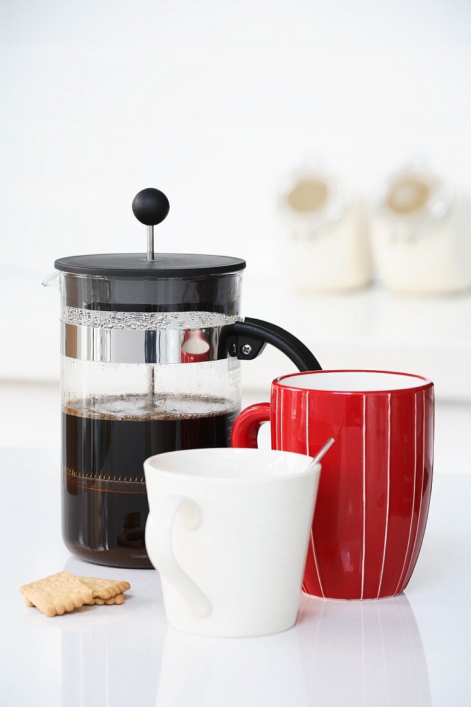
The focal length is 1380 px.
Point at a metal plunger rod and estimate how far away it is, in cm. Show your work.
Location: (150, 212)
Edges: (150, 186), (150, 259)
Size in the image = 259 - 186 = 73 px
Real size ≈ 4.2 cm
Distance = focal length × real size / size in the image = 1380 × 4.2 / 73 = 79.4 cm
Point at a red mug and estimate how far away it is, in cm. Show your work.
Location: (357, 472)
Edges: (336, 370), (380, 598)
Size in the image = √((380 - 336)² + (598 - 370)²) = 232 px
Real size ≈ 11.9 cm
Distance = focal length × real size / size in the image = 1380 × 11.9 / 232 = 70.8 cm
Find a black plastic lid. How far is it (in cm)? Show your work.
Location: (148, 266)
Edges: (54, 264), (245, 264)
Size in the image = 245 - 54 = 191 px
Real size ≈ 10.8 cm
Distance = focal length × real size / size in the image = 1380 × 10.8 / 191 = 78.0 cm
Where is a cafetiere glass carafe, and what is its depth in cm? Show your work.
Location: (146, 378)
Edges: (92, 559), (166, 197)
Size in the image = √((166 - 92)² + (559 - 197)²) = 369 px
Real size ≈ 20.8 cm
Distance = focal length × real size / size in the image = 1380 × 20.8 / 369 = 77.8 cm
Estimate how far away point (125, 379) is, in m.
0.78
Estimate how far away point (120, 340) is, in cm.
77.0
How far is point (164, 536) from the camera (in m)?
0.65
